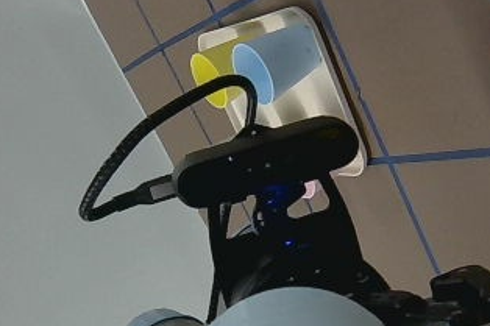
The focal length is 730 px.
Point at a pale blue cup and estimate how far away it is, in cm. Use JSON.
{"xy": [280, 58], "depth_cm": 81.5}
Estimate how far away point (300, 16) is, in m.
0.839
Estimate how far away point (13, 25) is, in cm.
195.9
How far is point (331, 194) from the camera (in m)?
0.343
